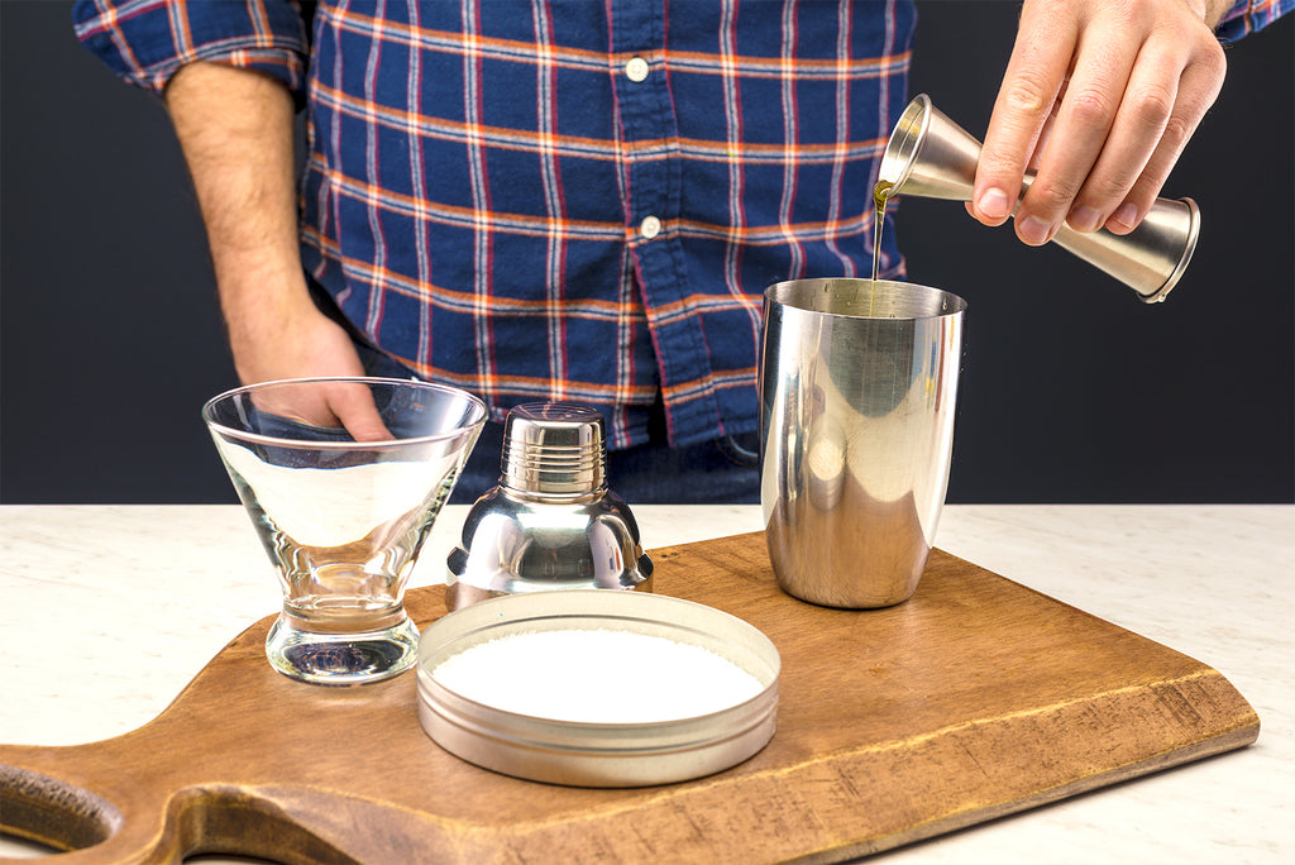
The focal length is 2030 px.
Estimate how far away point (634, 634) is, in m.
0.720
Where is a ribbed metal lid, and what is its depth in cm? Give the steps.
Position in the image: (554, 449)
Endpoints: (503, 448), (606, 449)
Size in the image = √((606 - 503)² + (449 - 448)²) = 103 px
Actual size ≈ 3.8 cm
Distance from the camera = focal length × actual size / size in the image = 2030 × 3.8 / 103 = 74.9 cm
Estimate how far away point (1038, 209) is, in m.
0.807
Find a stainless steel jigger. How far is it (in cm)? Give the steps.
Position in the image: (952, 178)
Endpoints: (890, 138), (1185, 264)
Size in the image = √((1185 - 890)² + (264 - 138)²) = 321 px
Actual size ≈ 13.2 cm
Distance from the camera = focal length × actual size / size in the image = 2030 × 13.2 / 321 = 83.5 cm
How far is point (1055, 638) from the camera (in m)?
0.773
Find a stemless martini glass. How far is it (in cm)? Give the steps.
Position in the image: (344, 507)
Endpoints: (339, 684), (347, 378)
Size in the image = √((347 - 339)² + (684 - 378)²) = 306 px
Actual size ≈ 10.9 cm
Distance from the camera = focal length × actual size / size in the image = 2030 × 10.9 / 306 = 72.3 cm
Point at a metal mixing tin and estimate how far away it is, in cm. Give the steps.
Position in the image: (584, 737)
Endpoints: (419, 688), (775, 698)
Size in the image = √((775 - 419)² + (698 - 688)²) = 356 px
Actual size ≈ 11.6 cm
Distance from the camera = focal length × actual size / size in the image = 2030 × 11.6 / 356 = 66.1 cm
